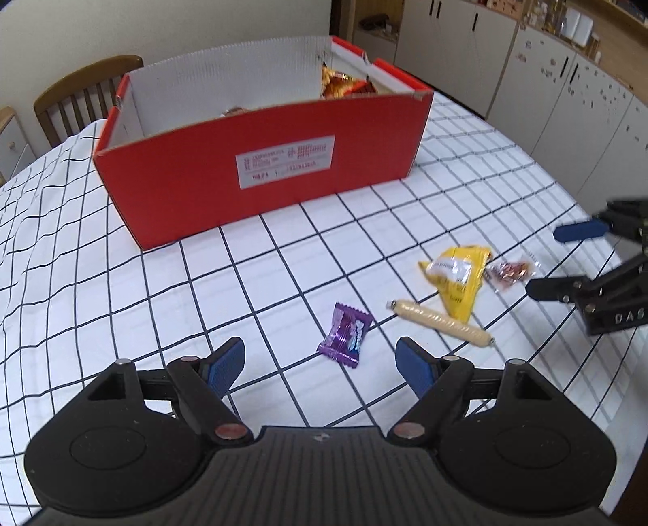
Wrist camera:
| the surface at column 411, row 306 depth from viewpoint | 21.0 cm |
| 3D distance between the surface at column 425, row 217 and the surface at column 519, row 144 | 188.7 cm |
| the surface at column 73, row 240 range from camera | 23.6 cm |
